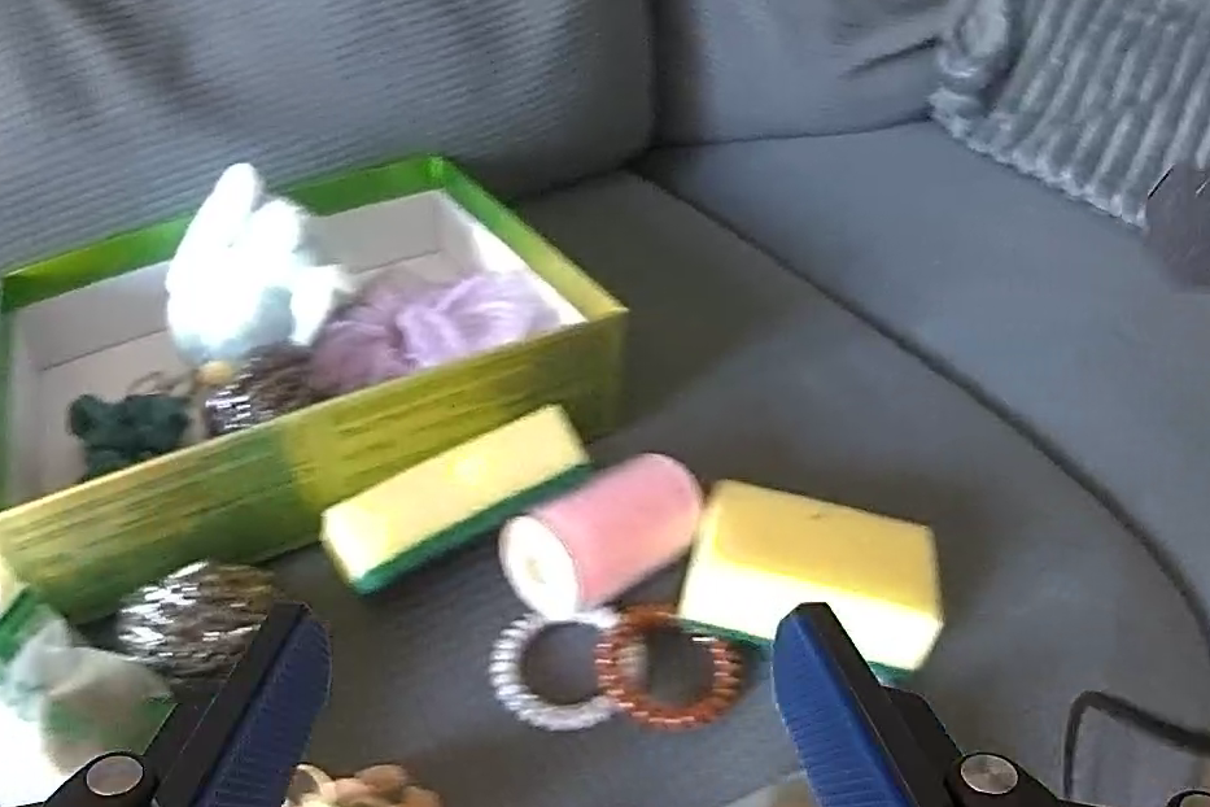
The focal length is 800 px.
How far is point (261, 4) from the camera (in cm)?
38.5
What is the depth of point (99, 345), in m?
0.412
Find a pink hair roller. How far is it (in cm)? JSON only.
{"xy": [594, 541], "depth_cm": 27.4}
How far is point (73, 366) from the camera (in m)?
0.405
